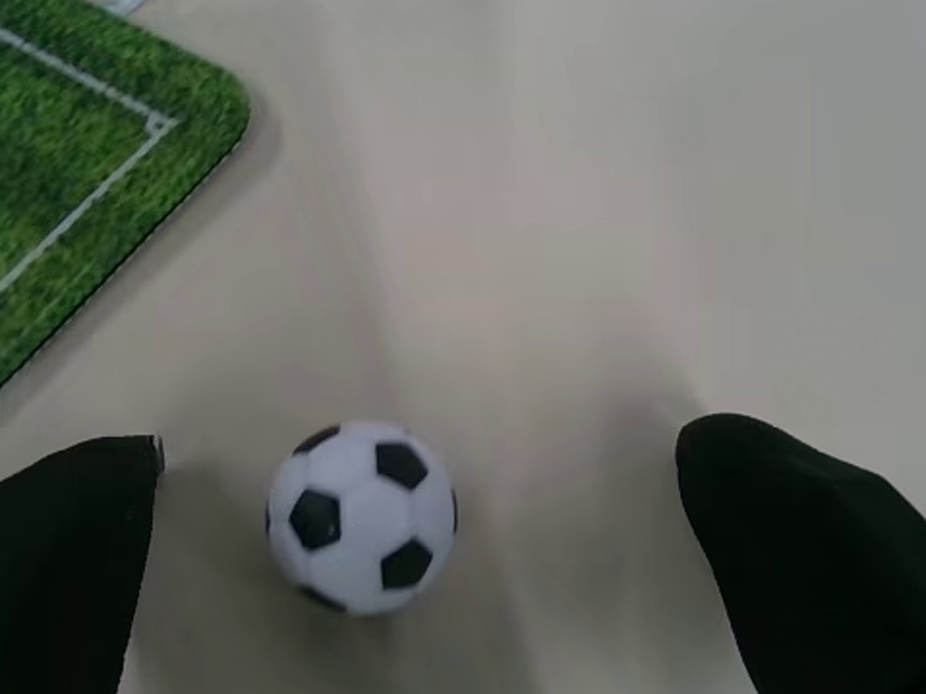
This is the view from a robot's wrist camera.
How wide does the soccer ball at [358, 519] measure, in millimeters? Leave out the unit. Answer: 24
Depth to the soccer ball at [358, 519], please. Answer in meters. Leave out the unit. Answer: 0.09
